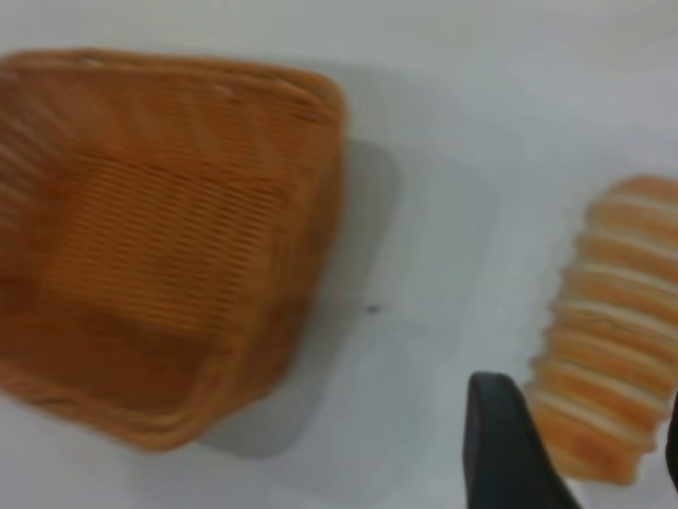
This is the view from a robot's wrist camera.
Operator: For this image, determine the depth of point (x=671, y=70). A rough figure will do.
Robot: about 38cm
Operator: Tell me the distance between the long bread at pixel (x=608, y=387) and point (x=585, y=419). A rough figure will do.
Robot: about 2cm
Operator: Distance of the long bread at pixel (x=608, y=387) from the lens? A rough figure will do.
Robot: about 29cm
